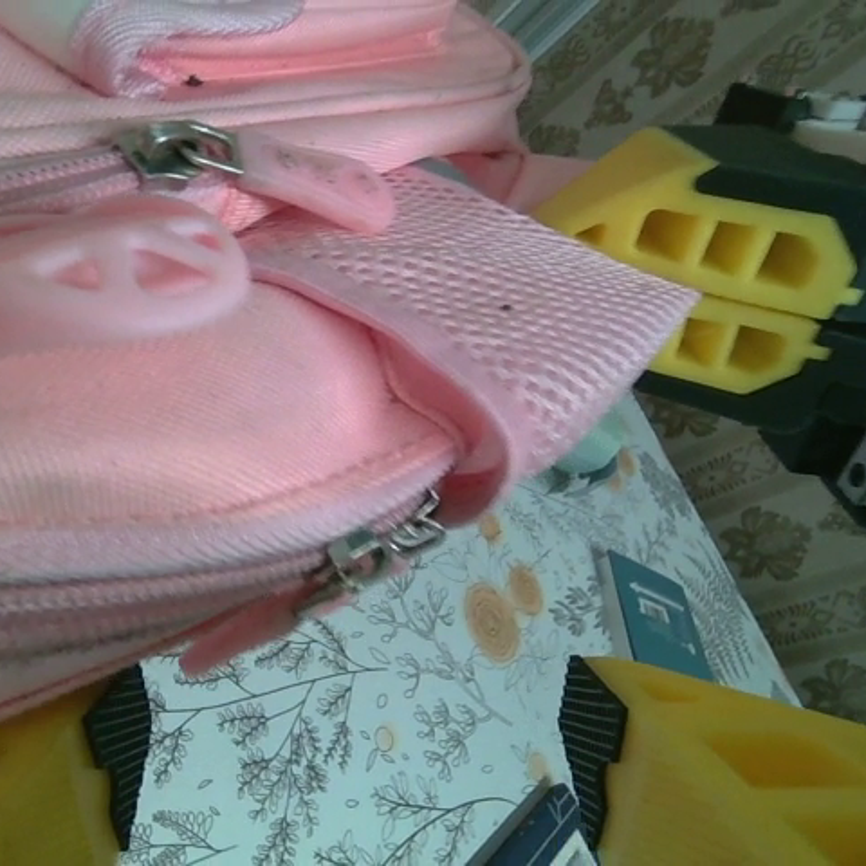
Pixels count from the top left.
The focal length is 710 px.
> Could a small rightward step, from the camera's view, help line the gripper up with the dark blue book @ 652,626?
Yes
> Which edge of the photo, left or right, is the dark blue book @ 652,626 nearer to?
Right
